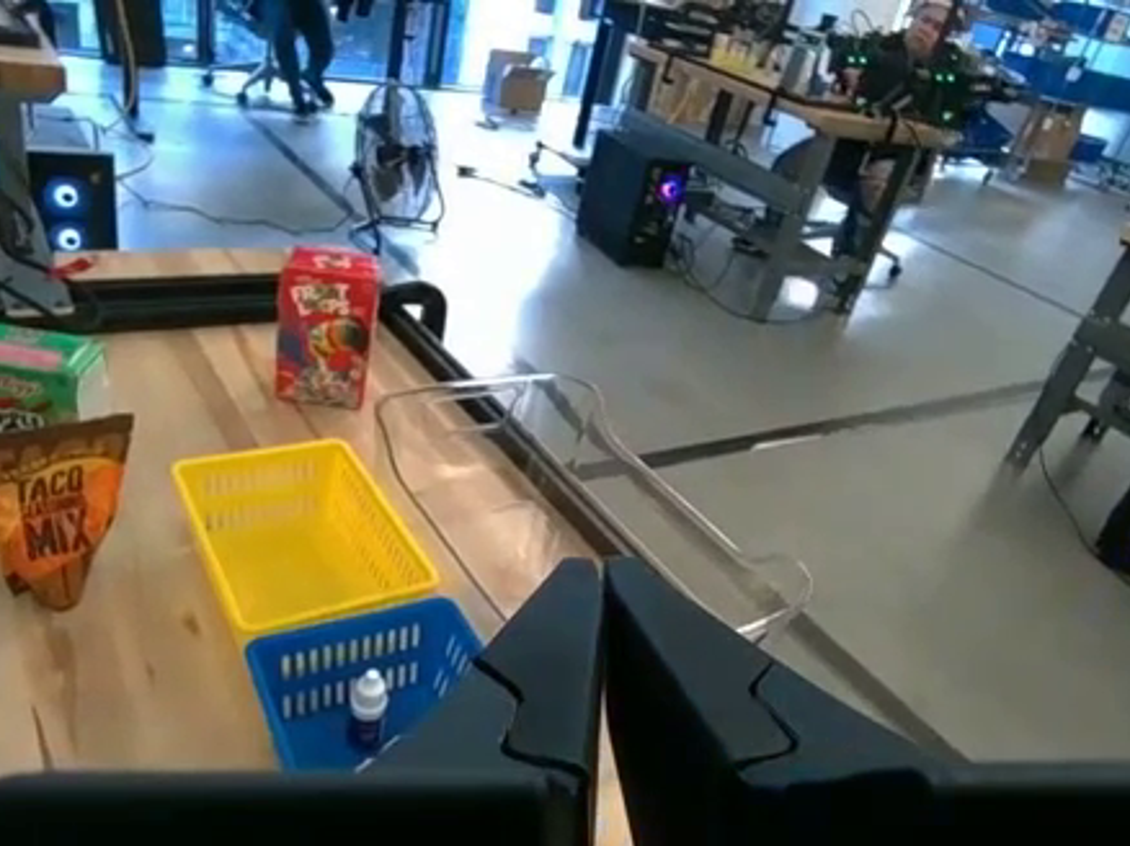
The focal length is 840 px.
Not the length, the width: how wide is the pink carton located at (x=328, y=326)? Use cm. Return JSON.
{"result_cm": 7.4}
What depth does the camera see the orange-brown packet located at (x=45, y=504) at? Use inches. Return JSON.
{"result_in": 17.6}
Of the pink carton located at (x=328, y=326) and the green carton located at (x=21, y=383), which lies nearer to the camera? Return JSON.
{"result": "green carton"}
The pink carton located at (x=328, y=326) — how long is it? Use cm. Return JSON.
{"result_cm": 12.7}
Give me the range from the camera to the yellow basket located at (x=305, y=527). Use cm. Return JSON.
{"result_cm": 56.5}
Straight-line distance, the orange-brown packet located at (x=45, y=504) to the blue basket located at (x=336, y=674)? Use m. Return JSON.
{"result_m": 0.181}
